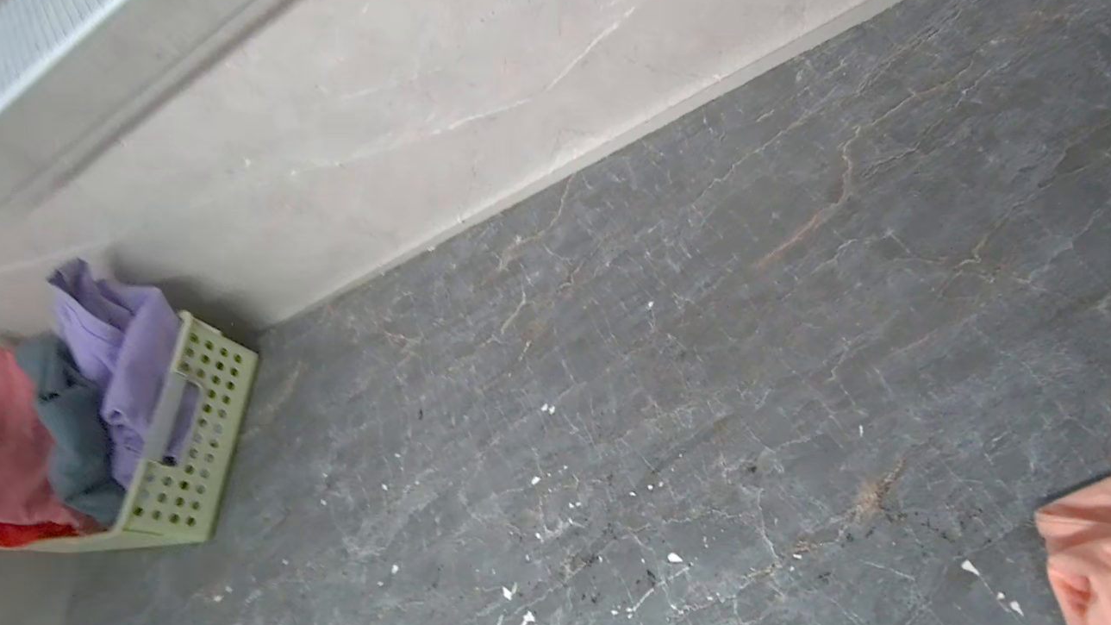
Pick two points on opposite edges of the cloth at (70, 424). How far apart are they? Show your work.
True span ≈ 17.7 cm
Endpoints: (47, 335), (96, 521)
Apparent span = √((96 − 47)² + (521 − 335)²) = 192 px
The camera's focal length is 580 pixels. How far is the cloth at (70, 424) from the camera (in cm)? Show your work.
Depth = focal length × true span ÷ apparent span = 580 × 17.7 ÷ 192 = 53.5 cm
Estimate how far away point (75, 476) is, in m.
0.51
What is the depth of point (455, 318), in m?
0.53
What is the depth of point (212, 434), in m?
0.58
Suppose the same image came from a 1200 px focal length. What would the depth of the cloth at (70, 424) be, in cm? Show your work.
Depth = focal length × true span ÷ apparent span = 1200 × 17.7 ÷ 192 = 110.6 cm
